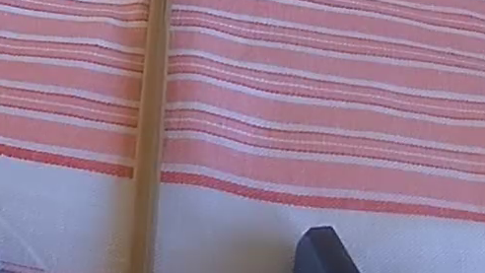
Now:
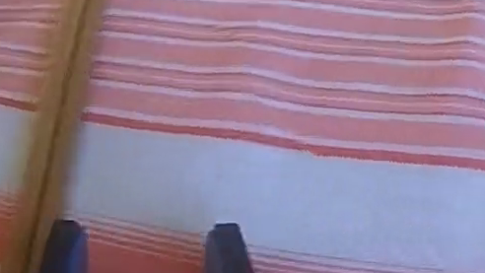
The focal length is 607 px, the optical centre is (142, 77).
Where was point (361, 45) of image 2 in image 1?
[11, 43]
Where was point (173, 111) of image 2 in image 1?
out of view
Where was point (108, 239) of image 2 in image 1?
out of view
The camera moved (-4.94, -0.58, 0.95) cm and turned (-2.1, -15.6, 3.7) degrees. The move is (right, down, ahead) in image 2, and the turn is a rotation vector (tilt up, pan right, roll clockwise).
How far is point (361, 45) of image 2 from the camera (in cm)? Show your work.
Same point in image 1: (11, 43)
Lens distortion: too large to triangulate
Depth ~ 15.2 cm
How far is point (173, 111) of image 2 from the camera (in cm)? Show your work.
Same point in image 1: out of view, so can't triangulate
Depth ~ 15.6 cm
